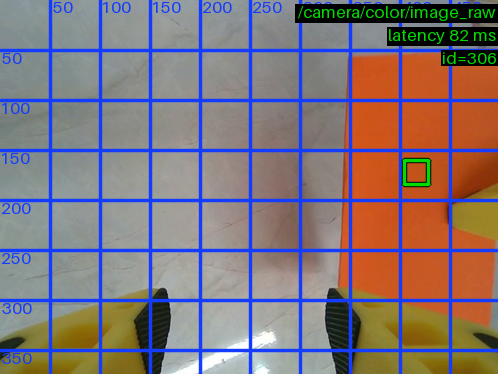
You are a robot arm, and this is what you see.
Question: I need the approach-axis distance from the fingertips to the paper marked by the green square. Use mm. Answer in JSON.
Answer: {"estimate_mm": 113}

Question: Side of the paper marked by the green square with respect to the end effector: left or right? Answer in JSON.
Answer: {"estimate": "right"}

